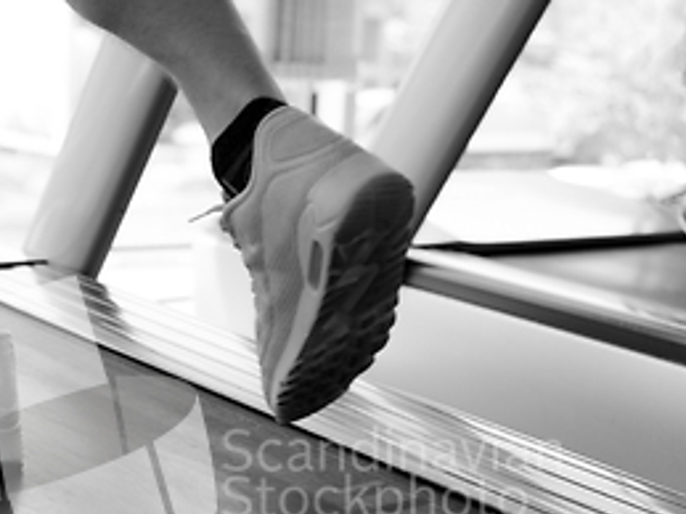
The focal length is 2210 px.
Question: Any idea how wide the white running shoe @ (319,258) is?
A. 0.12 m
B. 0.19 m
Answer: A.

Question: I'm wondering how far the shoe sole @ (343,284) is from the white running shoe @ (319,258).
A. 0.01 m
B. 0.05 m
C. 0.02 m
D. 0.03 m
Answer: D.

